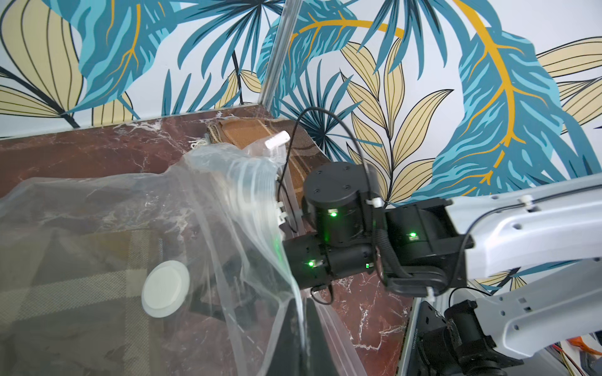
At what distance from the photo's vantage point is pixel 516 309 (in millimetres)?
277

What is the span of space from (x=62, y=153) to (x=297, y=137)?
1.564 feet

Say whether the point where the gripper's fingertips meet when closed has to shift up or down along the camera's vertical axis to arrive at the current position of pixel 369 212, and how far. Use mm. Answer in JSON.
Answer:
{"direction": "up", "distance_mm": 29}

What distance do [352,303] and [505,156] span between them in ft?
1.530

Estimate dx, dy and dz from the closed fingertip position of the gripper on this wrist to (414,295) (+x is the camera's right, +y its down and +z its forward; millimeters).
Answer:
(108, 47, 106)

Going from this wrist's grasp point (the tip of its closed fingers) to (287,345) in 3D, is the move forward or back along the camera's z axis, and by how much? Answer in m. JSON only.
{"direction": "back", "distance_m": 0.027}

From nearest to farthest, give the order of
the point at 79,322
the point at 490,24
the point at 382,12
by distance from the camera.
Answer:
1. the point at 79,322
2. the point at 490,24
3. the point at 382,12

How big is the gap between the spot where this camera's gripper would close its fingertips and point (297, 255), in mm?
140

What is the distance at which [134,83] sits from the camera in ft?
1.510

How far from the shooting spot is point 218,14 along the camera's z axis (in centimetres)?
50.7

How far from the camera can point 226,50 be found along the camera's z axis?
0.580 meters

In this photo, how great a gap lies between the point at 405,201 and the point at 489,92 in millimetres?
318

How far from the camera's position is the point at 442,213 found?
0.712ft

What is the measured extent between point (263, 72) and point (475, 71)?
1.968ft

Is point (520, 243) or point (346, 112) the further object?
point (346, 112)

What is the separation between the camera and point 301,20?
2.105 ft

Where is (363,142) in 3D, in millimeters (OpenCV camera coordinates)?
(198, -131, 663)

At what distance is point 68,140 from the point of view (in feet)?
1.267

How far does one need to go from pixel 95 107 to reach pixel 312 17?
0.587 metres

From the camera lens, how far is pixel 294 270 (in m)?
0.230

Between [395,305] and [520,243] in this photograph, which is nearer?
[520,243]

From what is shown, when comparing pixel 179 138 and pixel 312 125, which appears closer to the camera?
pixel 179 138

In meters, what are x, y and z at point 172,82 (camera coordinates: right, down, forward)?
(-0.318, -0.242, 0.522)

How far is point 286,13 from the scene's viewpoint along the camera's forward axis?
63.5cm

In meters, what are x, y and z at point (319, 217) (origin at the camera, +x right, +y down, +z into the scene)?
(0.017, 0.027, 0.196)

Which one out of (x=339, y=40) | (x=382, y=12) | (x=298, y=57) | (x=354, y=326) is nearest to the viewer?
(x=354, y=326)

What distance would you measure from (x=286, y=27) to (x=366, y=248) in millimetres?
691
